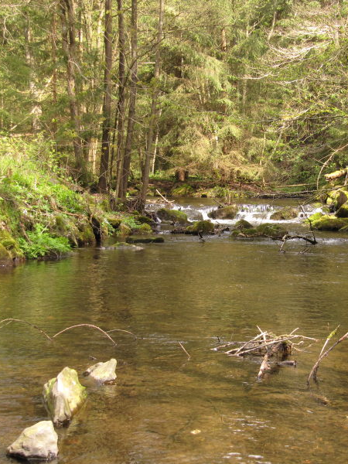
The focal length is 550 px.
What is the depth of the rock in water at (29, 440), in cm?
379.9
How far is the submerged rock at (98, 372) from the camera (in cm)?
532.4
